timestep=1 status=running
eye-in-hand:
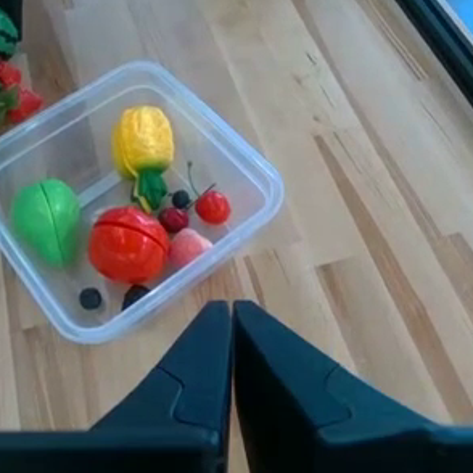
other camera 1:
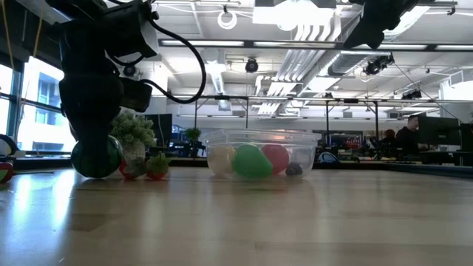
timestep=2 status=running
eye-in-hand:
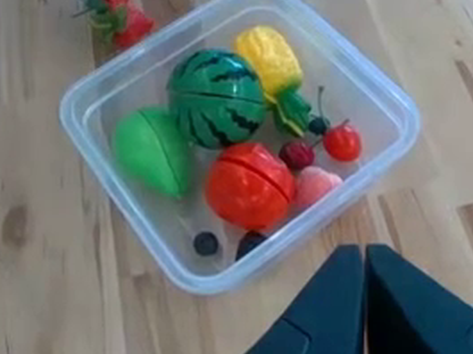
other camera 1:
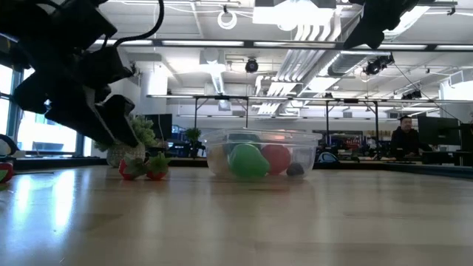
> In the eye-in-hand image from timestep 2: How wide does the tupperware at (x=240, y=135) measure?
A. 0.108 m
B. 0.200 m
B. 0.200 m
